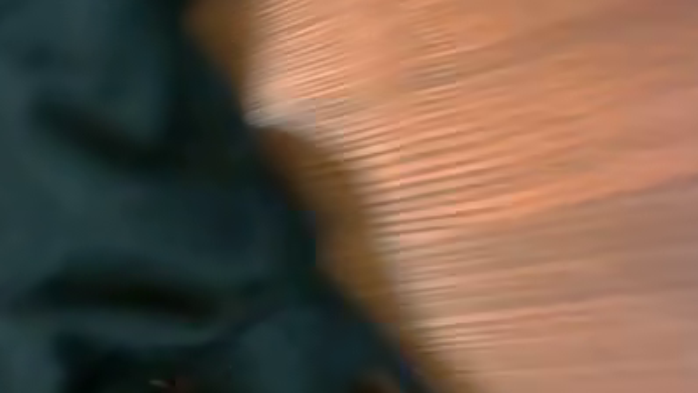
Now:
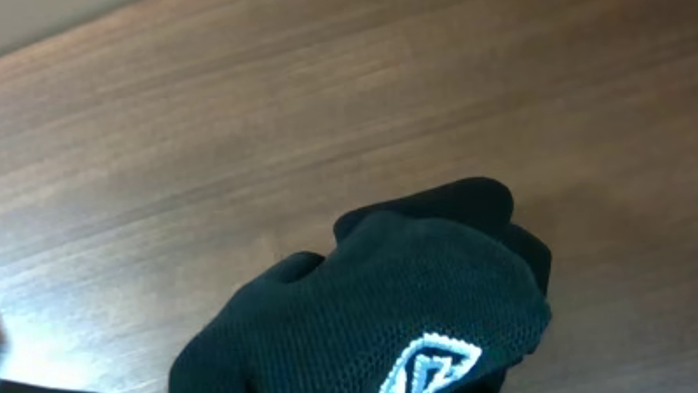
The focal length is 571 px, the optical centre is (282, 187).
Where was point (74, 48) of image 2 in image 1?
out of view
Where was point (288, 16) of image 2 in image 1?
out of view
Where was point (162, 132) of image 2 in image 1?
out of view
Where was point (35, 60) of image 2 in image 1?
out of view
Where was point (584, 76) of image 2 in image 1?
out of view
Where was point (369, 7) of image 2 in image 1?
out of view
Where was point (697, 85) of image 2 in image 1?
out of view
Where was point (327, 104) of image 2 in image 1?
out of view
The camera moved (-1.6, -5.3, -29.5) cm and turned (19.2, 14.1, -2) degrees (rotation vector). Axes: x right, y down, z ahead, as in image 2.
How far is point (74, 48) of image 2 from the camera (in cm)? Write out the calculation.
Match in image 1: out of view, so can't triangulate
Estimated depth: about 60.1 cm
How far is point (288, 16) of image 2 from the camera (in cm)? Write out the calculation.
Match in image 1: out of view, so can't triangulate
Estimated depth: about 56.1 cm
